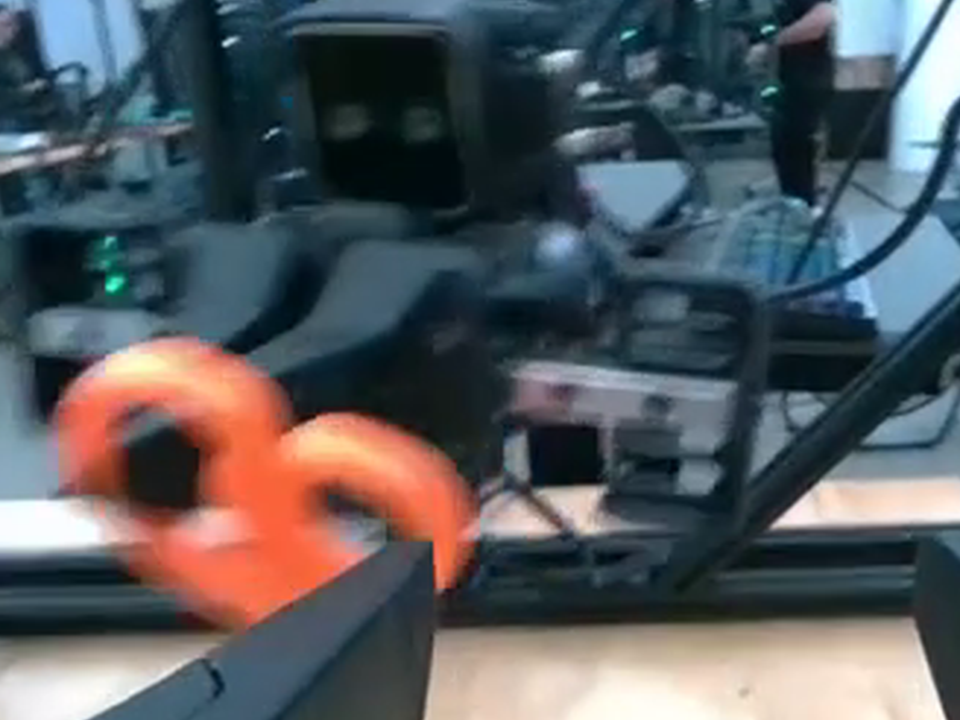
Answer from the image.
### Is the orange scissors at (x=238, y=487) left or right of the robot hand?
left

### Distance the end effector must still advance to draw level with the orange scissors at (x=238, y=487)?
about 2 cm

